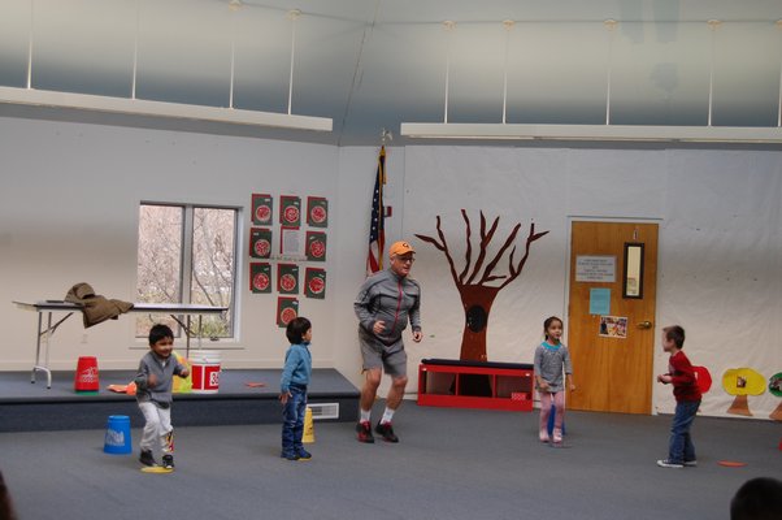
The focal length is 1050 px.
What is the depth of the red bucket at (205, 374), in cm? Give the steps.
Opposite edges: (204, 349), (204, 392)
True size ≈ 36.4 cm
Apparent size = 392 − 349 = 43 px
Depth = focal length × true size ÷ apparent size = 1050 × 36.4 ÷ 43 = 888.8 cm
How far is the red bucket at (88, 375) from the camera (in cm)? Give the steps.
Opposite edges: (86, 355), (86, 391)
True size ≈ 30.0 cm
Apparent size = 391 − 355 = 36 px
Depth = focal length × true size ÷ apparent size = 1050 × 30.0 ÷ 36 = 875.0 cm
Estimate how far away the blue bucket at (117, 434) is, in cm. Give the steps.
Opposite edges: (117, 414), (117, 454)
True size ≈ 28.5 cm
Apparent size = 454 − 414 = 40 px
Depth = focal length × true size ÷ apparent size = 1050 × 28.5 ÷ 40 = 748.1 cm
